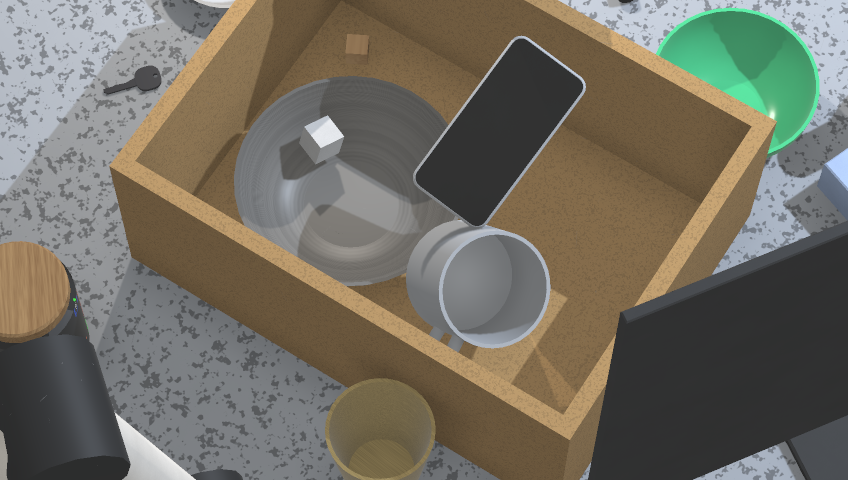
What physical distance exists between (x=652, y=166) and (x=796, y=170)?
121 mm

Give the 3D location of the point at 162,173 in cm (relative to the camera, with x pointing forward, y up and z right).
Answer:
(201.0, 5.1, -20.1)

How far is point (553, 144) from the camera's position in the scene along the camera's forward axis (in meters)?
2.133

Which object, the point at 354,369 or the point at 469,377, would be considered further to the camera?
the point at 354,369

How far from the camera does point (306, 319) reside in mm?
1969

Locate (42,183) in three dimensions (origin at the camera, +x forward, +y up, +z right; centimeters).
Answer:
(212.0, 4.6, -31.0)

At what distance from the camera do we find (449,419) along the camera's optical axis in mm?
1969

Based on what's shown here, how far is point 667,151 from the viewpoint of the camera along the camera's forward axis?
206.9cm

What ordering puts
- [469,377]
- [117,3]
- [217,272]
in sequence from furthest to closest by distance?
[117,3], [217,272], [469,377]

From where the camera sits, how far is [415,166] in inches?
83.10

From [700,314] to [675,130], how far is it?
500 mm

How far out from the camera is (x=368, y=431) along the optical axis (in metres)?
2.012

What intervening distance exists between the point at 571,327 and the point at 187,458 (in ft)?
1.049

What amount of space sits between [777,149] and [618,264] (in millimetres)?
156

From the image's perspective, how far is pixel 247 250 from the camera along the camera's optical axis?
191.6cm

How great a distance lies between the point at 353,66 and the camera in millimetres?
2161

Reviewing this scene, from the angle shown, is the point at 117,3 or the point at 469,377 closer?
the point at 469,377
